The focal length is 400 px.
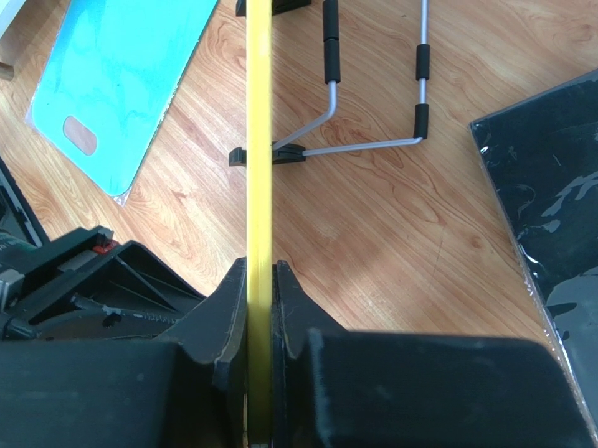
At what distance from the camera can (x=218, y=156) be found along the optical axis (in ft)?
1.368

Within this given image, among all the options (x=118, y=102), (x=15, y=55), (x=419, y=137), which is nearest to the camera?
(x=419, y=137)

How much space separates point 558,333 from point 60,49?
0.659 meters

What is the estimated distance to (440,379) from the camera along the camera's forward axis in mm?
33

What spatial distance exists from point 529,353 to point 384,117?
0.329 m

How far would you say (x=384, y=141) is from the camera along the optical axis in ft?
1.132

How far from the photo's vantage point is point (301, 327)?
0.279 feet

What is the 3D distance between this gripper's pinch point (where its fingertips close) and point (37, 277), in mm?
104

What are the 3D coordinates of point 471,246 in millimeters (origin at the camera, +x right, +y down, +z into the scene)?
(129, 17, 316)

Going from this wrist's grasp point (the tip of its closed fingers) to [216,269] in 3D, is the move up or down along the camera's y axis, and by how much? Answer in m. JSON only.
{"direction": "down", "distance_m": 0.031}

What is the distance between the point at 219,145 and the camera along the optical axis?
1.367 ft

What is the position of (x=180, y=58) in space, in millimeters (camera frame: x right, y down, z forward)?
(-135, -187, 442)

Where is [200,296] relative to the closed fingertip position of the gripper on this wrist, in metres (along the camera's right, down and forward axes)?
(-0.045, 0.027, 0.091)

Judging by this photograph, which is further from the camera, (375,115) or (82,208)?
(82,208)

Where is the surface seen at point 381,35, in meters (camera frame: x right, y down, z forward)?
(0.069, -0.161, 0.348)

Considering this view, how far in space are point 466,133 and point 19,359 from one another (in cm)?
33.5

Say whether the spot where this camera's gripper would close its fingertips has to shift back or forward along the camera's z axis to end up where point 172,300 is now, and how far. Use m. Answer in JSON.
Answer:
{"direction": "forward", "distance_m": 0.072}

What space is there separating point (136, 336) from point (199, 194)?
248mm

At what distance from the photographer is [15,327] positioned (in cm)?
14.3

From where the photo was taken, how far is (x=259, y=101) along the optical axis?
0.335ft

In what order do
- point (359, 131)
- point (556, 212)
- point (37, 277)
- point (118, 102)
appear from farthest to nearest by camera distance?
point (118, 102) > point (359, 131) > point (556, 212) > point (37, 277)

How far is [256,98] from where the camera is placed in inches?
4.01

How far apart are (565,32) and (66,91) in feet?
1.852

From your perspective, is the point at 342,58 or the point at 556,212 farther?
the point at 342,58

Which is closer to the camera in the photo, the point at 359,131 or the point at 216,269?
the point at 359,131

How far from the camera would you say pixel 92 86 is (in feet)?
1.664

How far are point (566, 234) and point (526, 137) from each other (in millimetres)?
71
